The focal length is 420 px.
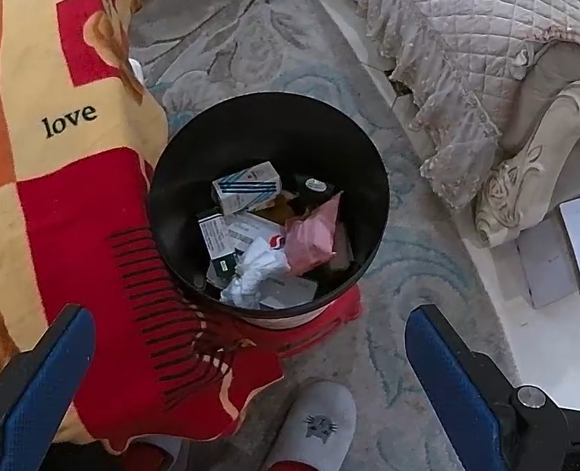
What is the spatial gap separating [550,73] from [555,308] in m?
0.532

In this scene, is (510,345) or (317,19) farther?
(317,19)

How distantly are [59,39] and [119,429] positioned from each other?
0.401 m

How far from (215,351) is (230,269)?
0.130 m

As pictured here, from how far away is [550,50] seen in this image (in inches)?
18.18

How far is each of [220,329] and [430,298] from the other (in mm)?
546

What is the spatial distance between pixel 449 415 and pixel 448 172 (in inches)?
28.52

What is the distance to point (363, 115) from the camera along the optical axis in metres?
0.915

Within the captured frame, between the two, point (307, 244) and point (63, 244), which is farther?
point (307, 244)

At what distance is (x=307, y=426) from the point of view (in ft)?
2.169

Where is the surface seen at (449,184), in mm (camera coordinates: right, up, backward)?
(310, 93, -762)

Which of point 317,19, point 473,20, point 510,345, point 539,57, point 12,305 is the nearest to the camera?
point 12,305

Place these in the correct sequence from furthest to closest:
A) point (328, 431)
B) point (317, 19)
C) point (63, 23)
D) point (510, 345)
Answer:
point (317, 19) > point (510, 345) > point (328, 431) > point (63, 23)

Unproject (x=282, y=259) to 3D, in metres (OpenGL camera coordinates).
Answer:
(-0.007, -0.026, -0.439)

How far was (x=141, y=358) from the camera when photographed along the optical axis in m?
0.278

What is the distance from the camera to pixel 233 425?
364mm

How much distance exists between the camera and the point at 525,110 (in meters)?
0.568

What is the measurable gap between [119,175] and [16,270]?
121mm

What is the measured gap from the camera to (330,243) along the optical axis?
0.404 m

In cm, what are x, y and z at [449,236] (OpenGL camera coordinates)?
(33.4, -0.6, -82.8)

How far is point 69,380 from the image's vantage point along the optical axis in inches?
3.74

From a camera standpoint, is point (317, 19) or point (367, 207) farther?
point (317, 19)

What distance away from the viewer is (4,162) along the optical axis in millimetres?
322
